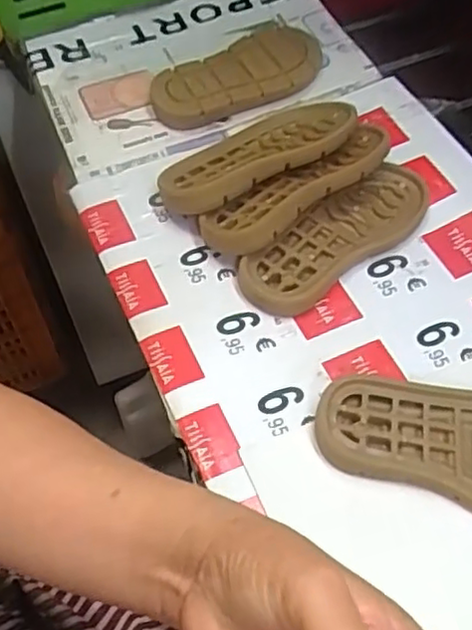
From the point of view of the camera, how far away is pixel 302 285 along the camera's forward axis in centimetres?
40.9

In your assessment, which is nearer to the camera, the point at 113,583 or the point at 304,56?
the point at 113,583

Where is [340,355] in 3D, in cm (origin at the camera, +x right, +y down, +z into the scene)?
(6.1, 2.4, 39.5)

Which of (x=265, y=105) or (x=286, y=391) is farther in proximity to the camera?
(x=265, y=105)

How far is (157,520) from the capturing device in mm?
264

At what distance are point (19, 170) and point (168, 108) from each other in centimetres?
27.0

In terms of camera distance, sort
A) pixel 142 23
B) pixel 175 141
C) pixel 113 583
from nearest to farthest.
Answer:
pixel 113 583 < pixel 175 141 < pixel 142 23

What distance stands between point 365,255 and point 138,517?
232 mm

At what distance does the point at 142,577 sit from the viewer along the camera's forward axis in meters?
0.260

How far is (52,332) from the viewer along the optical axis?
1183 mm

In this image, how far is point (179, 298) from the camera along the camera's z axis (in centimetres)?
41.2

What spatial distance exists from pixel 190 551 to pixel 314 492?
112mm

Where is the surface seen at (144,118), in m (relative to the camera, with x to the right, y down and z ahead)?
(-0.069, -0.147, 0.505)

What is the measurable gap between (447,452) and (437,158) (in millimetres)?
222

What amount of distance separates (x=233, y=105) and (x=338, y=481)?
0.291 m

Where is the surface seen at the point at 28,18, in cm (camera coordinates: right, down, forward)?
(-17.4, -24.8, 56.3)

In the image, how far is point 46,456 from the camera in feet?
0.956

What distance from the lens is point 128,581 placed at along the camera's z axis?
0.263 metres

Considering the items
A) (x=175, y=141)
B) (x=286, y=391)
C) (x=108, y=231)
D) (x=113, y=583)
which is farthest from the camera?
(x=175, y=141)

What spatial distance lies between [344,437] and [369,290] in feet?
0.362

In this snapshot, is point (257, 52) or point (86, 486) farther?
point (257, 52)

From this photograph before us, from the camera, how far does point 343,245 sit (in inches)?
17.06

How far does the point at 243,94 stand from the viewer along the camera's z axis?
19.74 inches
